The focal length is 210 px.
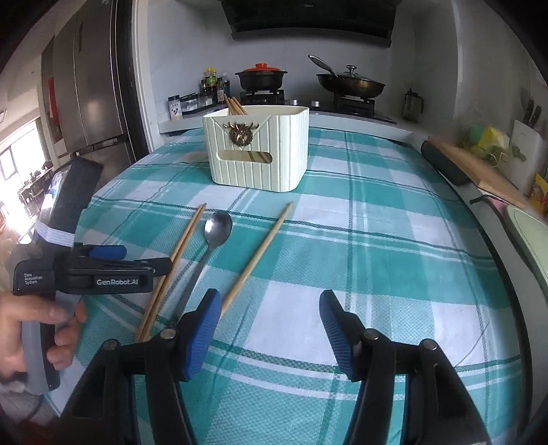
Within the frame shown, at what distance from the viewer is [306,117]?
0.309m

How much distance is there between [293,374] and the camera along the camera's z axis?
0.451ft

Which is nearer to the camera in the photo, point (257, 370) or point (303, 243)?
point (257, 370)

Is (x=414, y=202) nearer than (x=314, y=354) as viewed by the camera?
No

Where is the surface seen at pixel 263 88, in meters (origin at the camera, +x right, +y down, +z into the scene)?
(-0.033, -0.696, 0.811)

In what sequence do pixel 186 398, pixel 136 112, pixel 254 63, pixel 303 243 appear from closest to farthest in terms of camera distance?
pixel 186 398 → pixel 303 243 → pixel 136 112 → pixel 254 63

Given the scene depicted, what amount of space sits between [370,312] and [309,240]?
0.112 meters

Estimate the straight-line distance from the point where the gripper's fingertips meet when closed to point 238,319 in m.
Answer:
0.067

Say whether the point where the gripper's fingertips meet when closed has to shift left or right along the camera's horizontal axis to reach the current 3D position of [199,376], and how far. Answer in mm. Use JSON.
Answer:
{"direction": "left", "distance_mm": 58}

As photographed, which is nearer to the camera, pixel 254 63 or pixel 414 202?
pixel 414 202

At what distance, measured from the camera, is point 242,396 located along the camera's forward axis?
0.124 metres

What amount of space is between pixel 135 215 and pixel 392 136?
78.6cm

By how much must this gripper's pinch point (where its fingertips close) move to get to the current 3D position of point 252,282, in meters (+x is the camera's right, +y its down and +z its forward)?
(-0.018, 0.009, 0.079)

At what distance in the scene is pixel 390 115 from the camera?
90.0 centimetres

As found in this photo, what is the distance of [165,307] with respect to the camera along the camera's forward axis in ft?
0.599

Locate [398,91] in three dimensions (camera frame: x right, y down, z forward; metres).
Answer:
(0.752, -0.852, 0.840)

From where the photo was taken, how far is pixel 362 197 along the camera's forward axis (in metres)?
0.321

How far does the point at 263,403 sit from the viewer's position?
0.120 metres

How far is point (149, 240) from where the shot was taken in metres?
0.259

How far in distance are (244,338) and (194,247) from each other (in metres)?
0.132

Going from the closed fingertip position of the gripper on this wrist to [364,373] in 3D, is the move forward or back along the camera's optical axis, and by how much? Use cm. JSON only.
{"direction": "back", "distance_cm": 6.7}

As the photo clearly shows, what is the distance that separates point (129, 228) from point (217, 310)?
26.7 centimetres

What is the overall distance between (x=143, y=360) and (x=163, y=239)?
22.6 centimetres

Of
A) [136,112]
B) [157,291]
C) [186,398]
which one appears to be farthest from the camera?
[136,112]

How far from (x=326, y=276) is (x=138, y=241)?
25.2 centimetres

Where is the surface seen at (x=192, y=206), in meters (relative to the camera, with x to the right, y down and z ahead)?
(-0.124, -0.049, 0.317)

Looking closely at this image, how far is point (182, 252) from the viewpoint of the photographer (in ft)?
0.785
